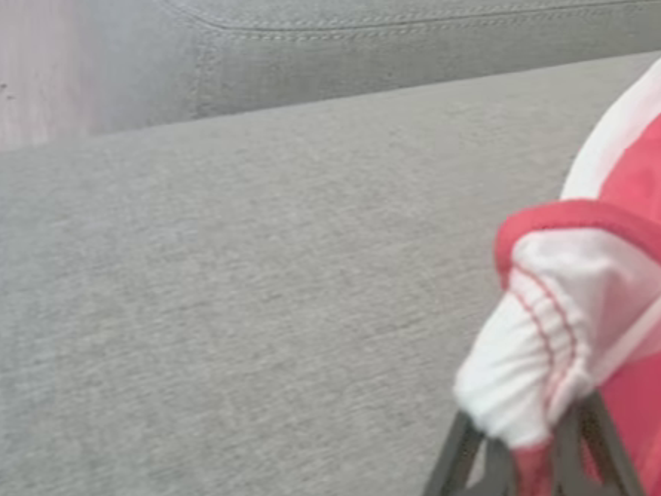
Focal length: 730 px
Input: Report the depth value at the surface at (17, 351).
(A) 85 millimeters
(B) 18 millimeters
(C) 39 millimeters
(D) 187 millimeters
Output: D
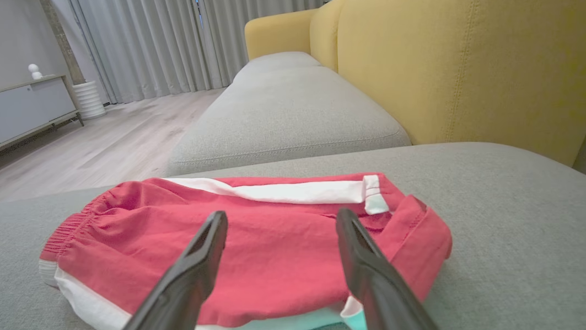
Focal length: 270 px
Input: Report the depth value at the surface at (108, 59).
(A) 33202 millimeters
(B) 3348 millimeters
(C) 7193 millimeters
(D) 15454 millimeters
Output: B
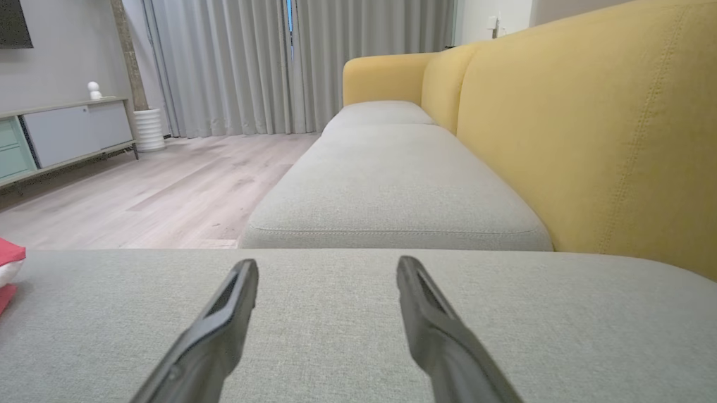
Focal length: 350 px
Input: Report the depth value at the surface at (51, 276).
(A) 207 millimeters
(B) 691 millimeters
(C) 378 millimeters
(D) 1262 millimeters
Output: C
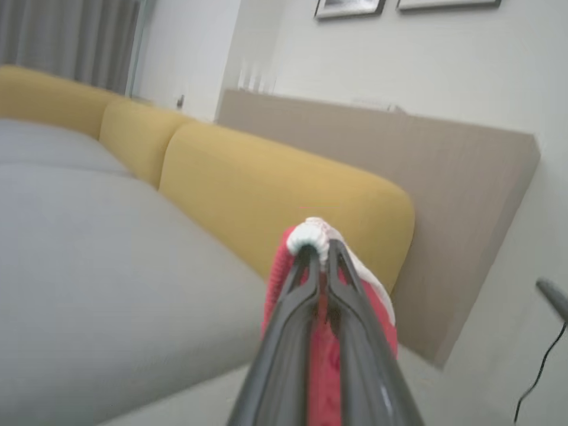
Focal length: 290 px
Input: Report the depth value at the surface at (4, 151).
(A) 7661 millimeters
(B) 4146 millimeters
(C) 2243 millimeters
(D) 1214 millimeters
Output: D
